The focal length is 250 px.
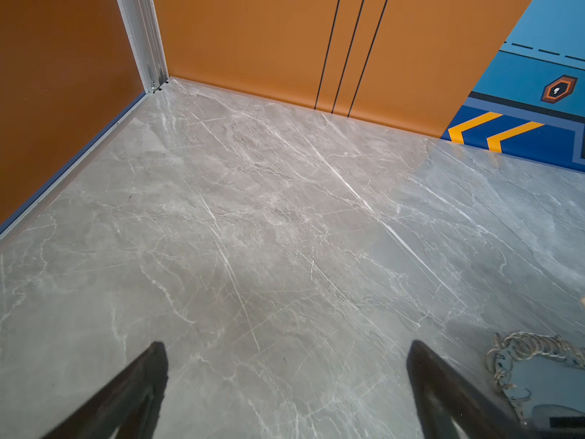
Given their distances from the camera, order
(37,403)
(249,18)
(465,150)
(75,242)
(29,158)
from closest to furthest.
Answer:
1. (37,403)
2. (75,242)
3. (29,158)
4. (249,18)
5. (465,150)

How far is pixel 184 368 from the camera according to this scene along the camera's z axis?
0.211m

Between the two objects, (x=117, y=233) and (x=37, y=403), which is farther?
(x=117, y=233)

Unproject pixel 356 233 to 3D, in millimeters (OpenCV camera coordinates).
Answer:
(83, 17, 324)

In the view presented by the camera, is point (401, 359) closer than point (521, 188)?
Yes

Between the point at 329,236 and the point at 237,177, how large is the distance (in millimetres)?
151

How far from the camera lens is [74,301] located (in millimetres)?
227

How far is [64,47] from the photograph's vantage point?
325 mm

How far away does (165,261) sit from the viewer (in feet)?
0.863

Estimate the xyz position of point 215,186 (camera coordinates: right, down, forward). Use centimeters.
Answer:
(-10.6, -4.2, 33.4)

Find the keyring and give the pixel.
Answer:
[539, 349]

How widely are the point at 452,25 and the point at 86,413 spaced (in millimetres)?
564

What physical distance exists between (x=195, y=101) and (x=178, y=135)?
9.7 cm

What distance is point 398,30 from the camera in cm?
40.8

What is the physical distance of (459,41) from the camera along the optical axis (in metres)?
0.407

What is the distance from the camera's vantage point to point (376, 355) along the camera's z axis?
242 mm

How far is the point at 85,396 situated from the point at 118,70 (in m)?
0.467

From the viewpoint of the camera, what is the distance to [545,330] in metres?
0.286
